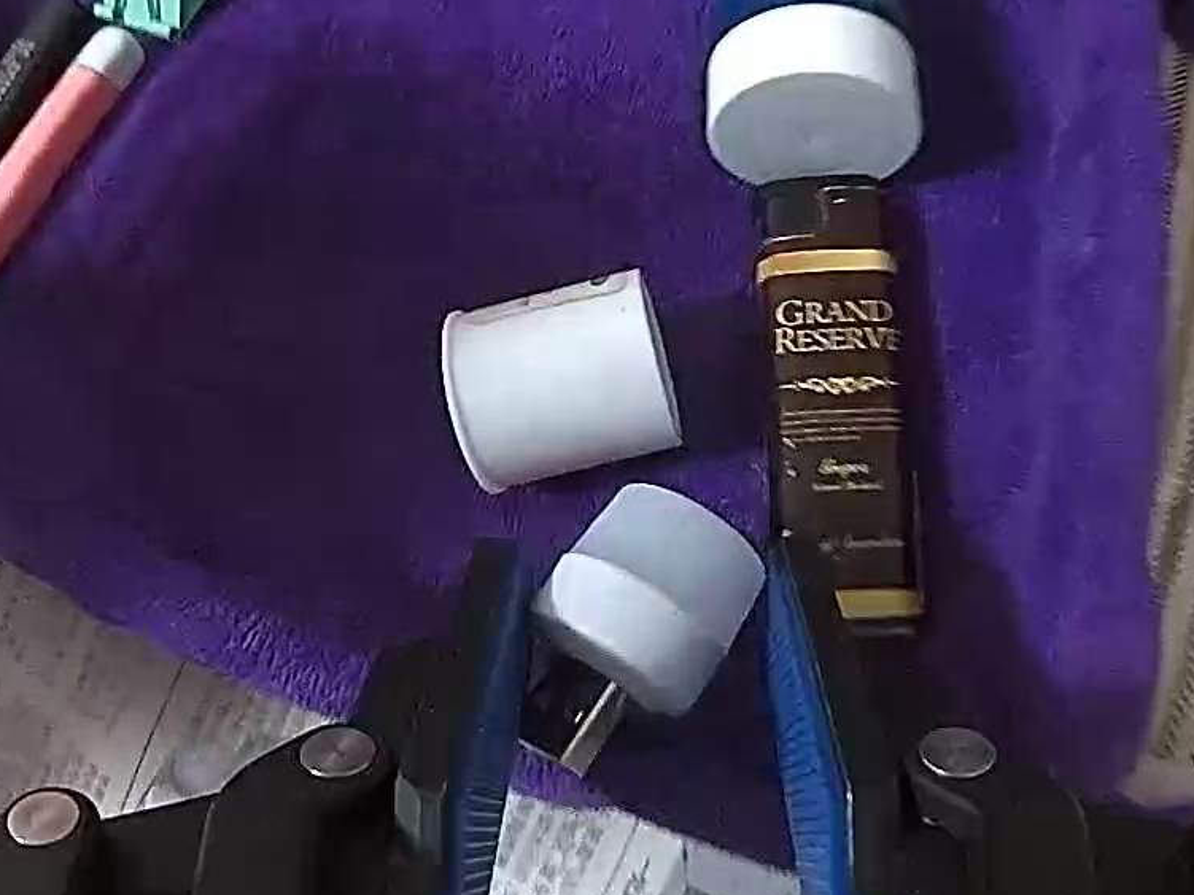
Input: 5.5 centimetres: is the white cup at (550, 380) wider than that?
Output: Nope
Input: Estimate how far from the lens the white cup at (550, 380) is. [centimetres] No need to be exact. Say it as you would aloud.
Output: Fourteen centimetres
